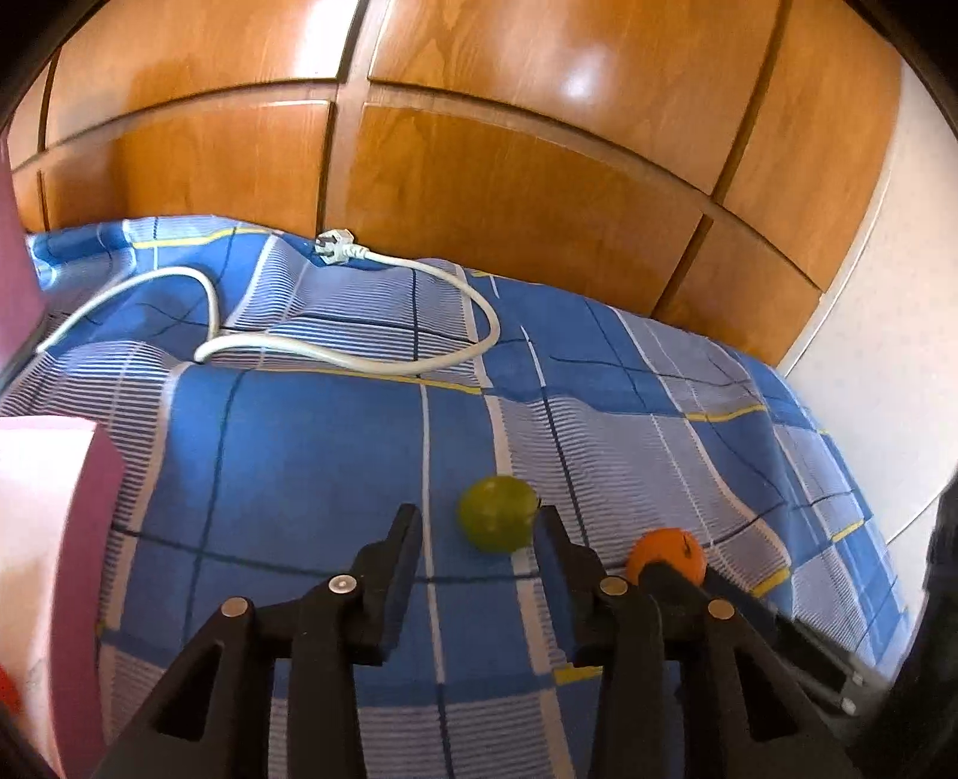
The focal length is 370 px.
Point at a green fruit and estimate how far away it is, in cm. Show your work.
Location: (497, 509)
Edges: (498, 475), (498, 552)
Apparent size = 552 - 475 = 77 px
True size: about 3.2 cm
Distance = focal length * true size / apparent size = 370 * 3.2 / 77 = 15.4 cm
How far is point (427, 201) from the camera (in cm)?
28.2
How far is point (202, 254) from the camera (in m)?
0.228
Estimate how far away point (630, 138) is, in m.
0.250
